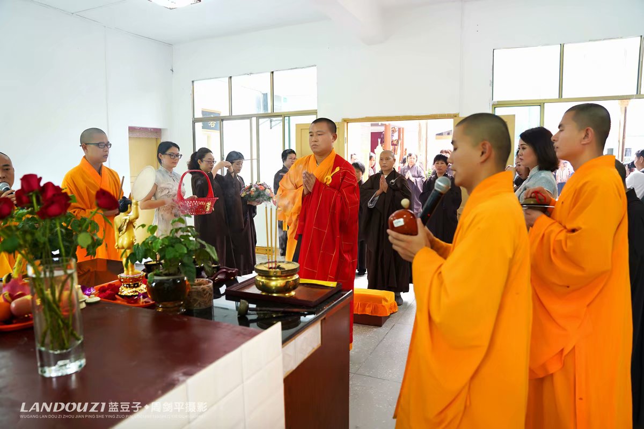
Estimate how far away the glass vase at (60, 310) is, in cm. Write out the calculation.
Edge pixels: (51, 261), (63, 376)
True size ≈ 26.6 cm
Size in pixels = √((63 - 51)² + (376 - 261)²) = 116 px
Focal length ≈ 430 px
Distance from the camera = focal length · true size / size in pixels = 430 · 26.6 / 116 = 98.6 cm
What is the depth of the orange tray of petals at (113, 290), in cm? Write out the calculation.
Edge pixels: (94, 289), (152, 300)
True size ≈ 22.1 cm
Size in pixels = √((152 - 94)² + (300 - 289)²) = 59 px
Distance from the camera = focal length · true size / size in pixels = 430 · 22.1 / 59 = 161.1 cm
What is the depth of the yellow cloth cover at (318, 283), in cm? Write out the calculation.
Edge pixels: (299, 281), (337, 285)
True size ≈ 16.2 cm
Size in pixels = √((337 - 299)² + (285 - 281)²) = 38 px
Distance from the camera = focal length · true size / size in pixels = 430 · 16.2 / 38 = 183.3 cm
